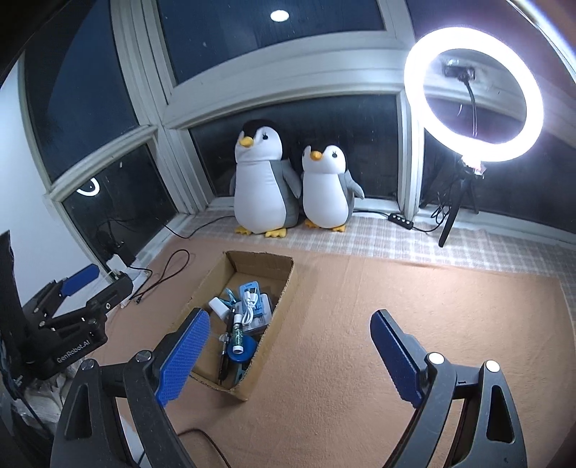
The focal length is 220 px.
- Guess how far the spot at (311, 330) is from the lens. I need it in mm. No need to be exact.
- ~362 mm.
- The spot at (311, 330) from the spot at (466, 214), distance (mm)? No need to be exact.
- ~514 mm.
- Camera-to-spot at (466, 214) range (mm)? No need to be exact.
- ~460 mm.
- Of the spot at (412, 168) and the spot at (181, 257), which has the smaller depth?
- The spot at (412, 168).
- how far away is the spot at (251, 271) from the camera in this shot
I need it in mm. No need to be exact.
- ~477 mm.
